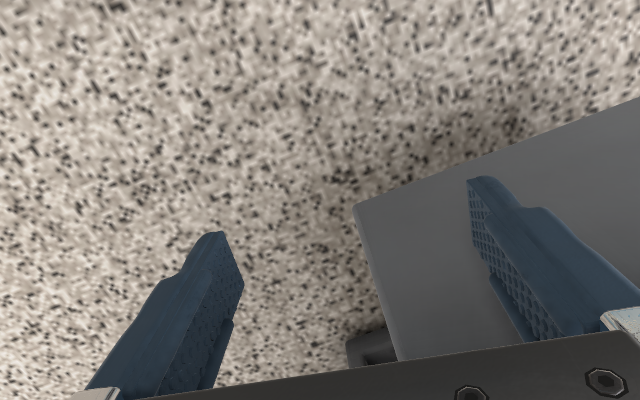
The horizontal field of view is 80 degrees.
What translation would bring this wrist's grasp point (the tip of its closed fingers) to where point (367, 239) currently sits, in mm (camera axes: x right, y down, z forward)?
(18, 9, 74)

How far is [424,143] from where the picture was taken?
36.7 centimetres

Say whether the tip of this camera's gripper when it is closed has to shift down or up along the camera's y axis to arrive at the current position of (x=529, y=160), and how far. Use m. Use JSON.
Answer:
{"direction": "up", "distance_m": 0.039}

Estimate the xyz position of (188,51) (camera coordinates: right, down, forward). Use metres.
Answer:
(-0.111, -0.126, 0.323)

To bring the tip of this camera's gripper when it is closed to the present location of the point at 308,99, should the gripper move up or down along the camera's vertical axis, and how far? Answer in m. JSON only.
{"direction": "up", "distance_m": 0.105}

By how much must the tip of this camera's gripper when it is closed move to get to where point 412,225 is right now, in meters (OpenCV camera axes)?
(0.043, 0.000, 0.068)

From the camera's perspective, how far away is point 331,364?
0.47 meters

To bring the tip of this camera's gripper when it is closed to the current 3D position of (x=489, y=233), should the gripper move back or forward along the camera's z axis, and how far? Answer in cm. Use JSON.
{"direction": "back", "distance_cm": 2.9}

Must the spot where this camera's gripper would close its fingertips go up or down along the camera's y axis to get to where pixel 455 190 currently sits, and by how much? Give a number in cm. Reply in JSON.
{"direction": "up", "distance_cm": 2.0}

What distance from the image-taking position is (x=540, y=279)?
0.283 feet

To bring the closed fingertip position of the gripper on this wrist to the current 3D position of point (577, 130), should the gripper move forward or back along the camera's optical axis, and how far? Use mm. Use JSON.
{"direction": "forward", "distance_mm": 93}

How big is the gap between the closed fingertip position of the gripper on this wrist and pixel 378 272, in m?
0.05

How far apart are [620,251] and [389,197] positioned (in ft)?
0.44

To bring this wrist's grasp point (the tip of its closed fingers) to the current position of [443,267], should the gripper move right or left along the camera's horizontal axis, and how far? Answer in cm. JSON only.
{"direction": "right", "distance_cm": 4.7}

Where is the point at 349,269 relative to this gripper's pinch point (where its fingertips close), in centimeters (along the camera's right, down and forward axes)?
(2.2, 6.2, 26.7)

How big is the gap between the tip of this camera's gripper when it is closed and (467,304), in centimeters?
5.7

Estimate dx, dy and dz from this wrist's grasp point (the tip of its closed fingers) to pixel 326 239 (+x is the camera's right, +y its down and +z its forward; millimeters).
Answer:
(-4, 27, 250)

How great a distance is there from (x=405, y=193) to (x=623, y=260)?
0.428 feet

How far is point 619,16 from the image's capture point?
0.33 metres

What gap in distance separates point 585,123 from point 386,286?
0.595 ft
